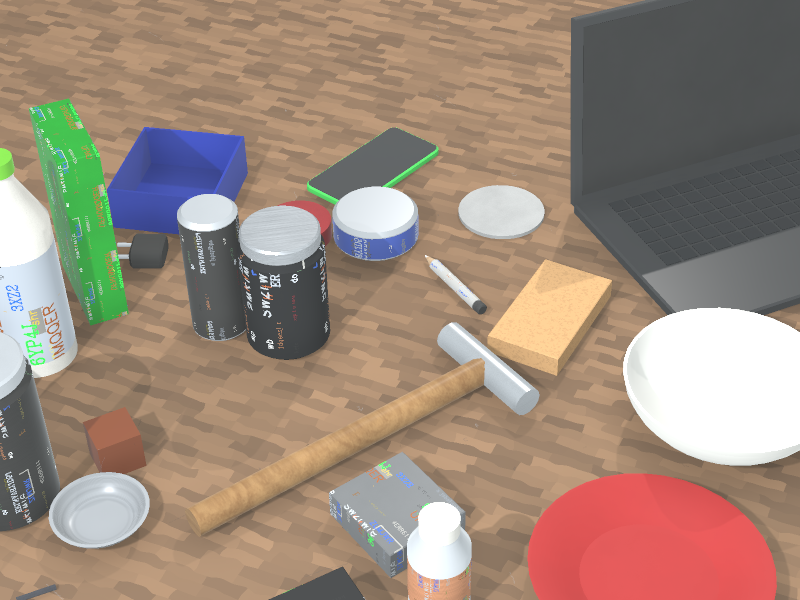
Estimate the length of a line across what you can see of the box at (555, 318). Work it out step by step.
True size ≈ 7.3 cm
Opposite edges: (519, 294), (582, 336)
Size in the image = √((582 - 519)² + (336 - 294)²) = 76 px
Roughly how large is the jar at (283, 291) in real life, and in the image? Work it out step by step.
True size ≈ 13.8 cm
Opposite edges: (277, 206), (289, 359)
Size in the image = √((289 - 277)² + (359 - 206)²) = 153 px
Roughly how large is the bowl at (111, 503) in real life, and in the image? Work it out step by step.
True size ≈ 7.8 cm
Opposite edges: (54, 532), (144, 487)
Size in the image = √((144 - 54)² + (532 - 487)²) = 101 px
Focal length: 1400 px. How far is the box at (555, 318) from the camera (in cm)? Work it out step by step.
Depth = focal length · true size / size in the image = 1400 · 7.3 / 76 = 134.5 cm
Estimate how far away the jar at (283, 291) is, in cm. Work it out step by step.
Depth = focal length · true size / size in the image = 1400 · 13.8 / 153 = 126.3 cm
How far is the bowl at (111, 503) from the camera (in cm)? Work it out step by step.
Depth = focal length · true size / size in the image = 1400 · 7.8 / 101 = 108.1 cm
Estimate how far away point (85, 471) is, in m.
1.165
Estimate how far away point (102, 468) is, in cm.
114.6
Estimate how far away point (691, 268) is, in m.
1.340
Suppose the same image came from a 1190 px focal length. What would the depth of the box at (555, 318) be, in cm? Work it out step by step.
Depth = focal length · true size / size in the image = 1190 · 7.3 / 76 = 114.3 cm
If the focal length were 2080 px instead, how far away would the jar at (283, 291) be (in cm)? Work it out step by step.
Depth = focal length · true size / size in the image = 2080 · 13.8 / 153 = 187.6 cm
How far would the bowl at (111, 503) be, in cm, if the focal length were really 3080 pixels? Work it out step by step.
Depth = focal length · true size / size in the image = 3080 · 7.8 / 101 = 237.9 cm
